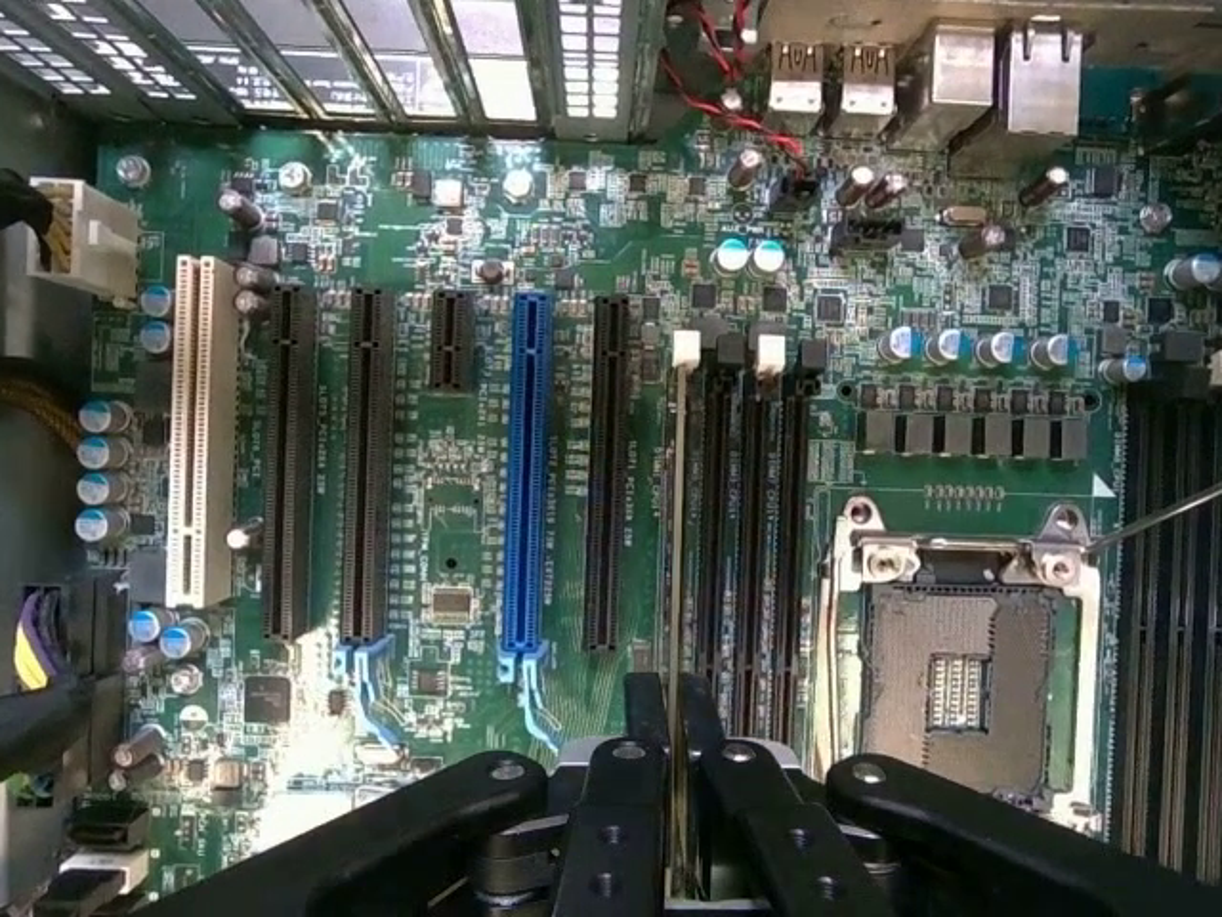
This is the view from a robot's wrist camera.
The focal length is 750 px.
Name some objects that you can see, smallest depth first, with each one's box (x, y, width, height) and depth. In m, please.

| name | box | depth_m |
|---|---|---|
| white power connector | [27, 178, 112, 122] | 0.174 |
| white expansion slot | [166, 256, 73, 352] | 0.182 |
| black expansion slot | [262, 287, 55, 353] | 0.187 |
| black memory slot | [695, 367, 40, 328] | 0.187 |
| black expansion slot | [340, 288, 55, 356] | 0.189 |
| blue expansion slot | [500, 292, 54, 388] | 0.189 |
| black expansion slot | [430, 290, 45, 104] | 0.189 |
| black memory slot | [729, 373, 40, 363] | 0.195 |
| black expansion slot | [582, 296, 48, 355] | 0.195 |
| black memory slot | [769, 378, 48, 365] | 0.197 |
| green computer motherboard | [99, 111, 1119, 785] | 0.200 |

